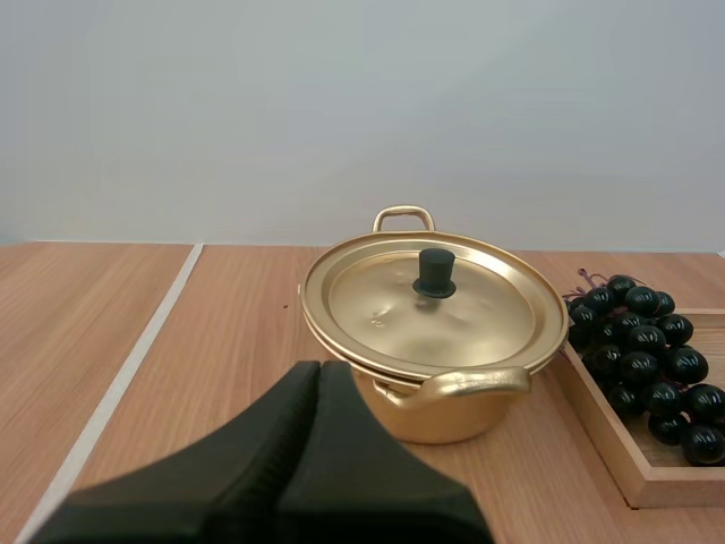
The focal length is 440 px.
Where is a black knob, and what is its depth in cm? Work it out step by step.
Location: (434, 272)
Endpoints: (434, 248), (434, 298)
Size in the image = 298 − 248 = 50 px
Physical size ≈ 3.2 cm
Distance = focal length × physical size ÷ size in the image = 440 × 3.2 ÷ 50 = 28.2 cm
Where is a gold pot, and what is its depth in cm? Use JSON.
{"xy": [436, 353], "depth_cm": 23.9}
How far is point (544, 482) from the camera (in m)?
0.253
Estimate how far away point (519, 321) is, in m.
0.269
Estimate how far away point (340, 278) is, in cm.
30.7
